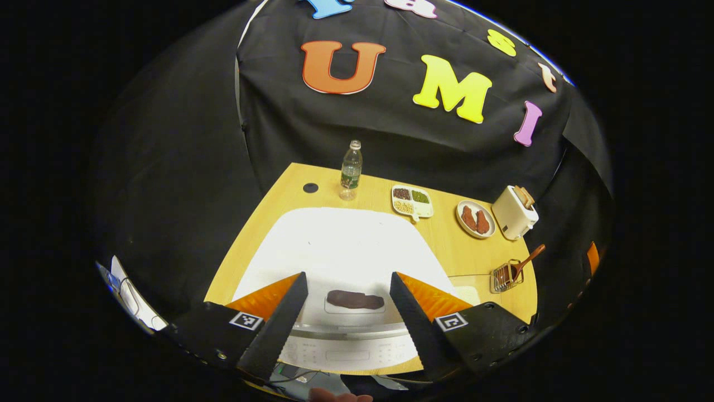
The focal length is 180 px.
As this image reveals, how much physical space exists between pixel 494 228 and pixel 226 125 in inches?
45.28

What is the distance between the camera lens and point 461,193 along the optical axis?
0.78 meters

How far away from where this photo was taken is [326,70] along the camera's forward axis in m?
0.48

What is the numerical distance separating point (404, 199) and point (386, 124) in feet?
1.14

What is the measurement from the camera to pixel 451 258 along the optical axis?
17.25 inches

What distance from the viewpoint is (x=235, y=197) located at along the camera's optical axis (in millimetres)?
722

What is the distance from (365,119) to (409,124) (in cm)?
17.5

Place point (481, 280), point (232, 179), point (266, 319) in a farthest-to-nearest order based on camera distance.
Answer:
1. point (232, 179)
2. point (481, 280)
3. point (266, 319)

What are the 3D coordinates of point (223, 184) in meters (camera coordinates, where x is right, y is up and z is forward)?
(-0.588, 0.099, 0.632)

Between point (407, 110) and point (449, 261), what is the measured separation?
0.62 meters

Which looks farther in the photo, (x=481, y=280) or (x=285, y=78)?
(x=285, y=78)

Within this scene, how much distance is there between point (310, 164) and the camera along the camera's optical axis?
2.545 ft

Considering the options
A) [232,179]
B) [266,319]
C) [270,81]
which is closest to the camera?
[266,319]

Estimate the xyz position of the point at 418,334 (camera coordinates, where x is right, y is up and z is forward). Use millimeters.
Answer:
(39, -91, 76)

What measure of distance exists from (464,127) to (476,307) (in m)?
0.78

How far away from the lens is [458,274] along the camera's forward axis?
0.39m

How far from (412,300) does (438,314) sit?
25 mm

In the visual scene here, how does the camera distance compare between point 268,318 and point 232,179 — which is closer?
point 268,318

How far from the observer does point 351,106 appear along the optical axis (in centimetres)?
59.2

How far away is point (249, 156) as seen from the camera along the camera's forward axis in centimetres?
74.2

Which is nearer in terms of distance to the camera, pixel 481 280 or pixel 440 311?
pixel 440 311

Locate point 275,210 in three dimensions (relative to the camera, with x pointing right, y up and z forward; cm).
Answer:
(-23.9, -2.2, 49.0)

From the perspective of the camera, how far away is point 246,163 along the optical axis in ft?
2.36
